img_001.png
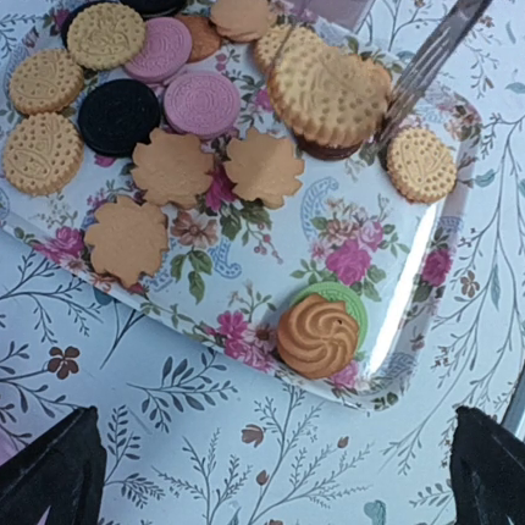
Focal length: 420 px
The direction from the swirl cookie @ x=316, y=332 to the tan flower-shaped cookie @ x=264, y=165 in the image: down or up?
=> Up.
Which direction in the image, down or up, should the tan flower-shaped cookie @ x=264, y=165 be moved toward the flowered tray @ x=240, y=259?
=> Down.
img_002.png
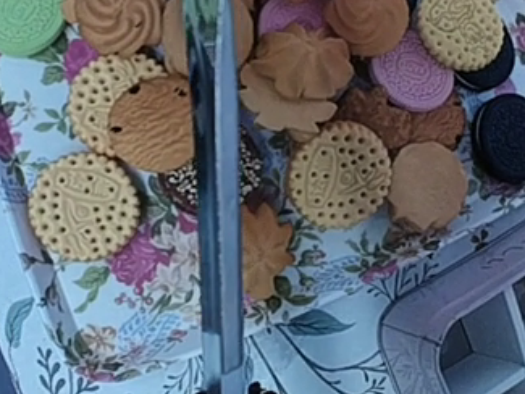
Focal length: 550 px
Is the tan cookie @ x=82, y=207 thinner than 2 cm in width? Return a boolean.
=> False
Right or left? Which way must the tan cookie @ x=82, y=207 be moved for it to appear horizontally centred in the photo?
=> Right.
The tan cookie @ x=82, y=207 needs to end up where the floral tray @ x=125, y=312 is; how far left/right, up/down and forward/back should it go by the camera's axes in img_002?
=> Right by 1.6 cm, then down by 4.8 cm, then forward by 0.6 cm.
